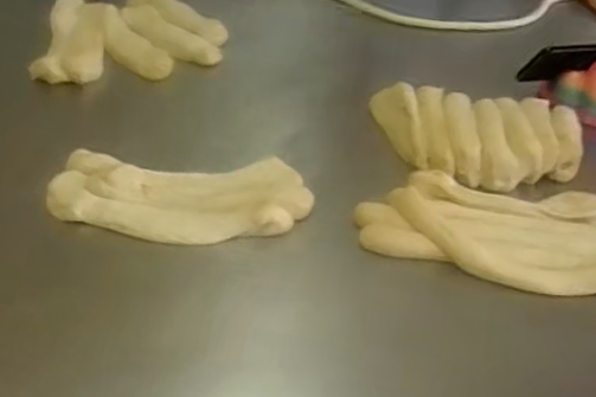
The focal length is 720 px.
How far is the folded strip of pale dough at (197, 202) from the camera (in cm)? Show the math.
Edges: (46, 192), (314, 204)
Actual size ≈ 22.0 cm
Size in the image = √((314 − 46)² + (204 − 192)²) = 268 px
Depth = focal length × actual size / size in the image = 720 × 22.0 / 268 = 59.1 cm
